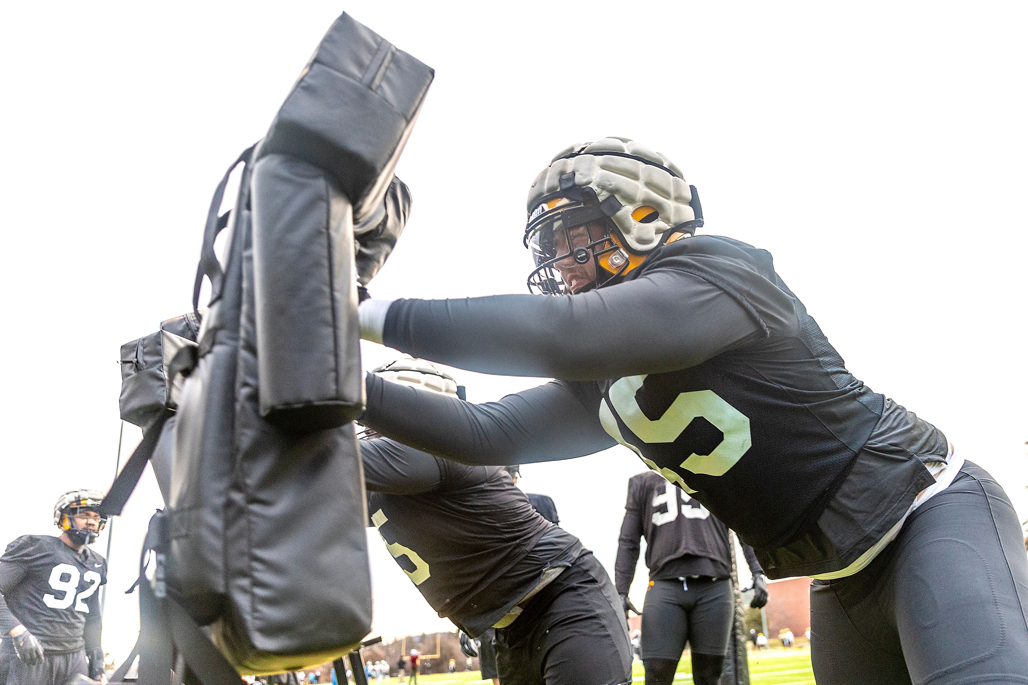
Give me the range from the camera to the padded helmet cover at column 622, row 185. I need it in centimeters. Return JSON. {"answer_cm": 247.4}
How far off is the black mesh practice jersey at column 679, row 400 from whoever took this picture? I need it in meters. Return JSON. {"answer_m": 2.209}
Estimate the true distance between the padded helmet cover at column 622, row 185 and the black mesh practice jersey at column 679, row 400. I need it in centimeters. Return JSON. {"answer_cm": 51.2}
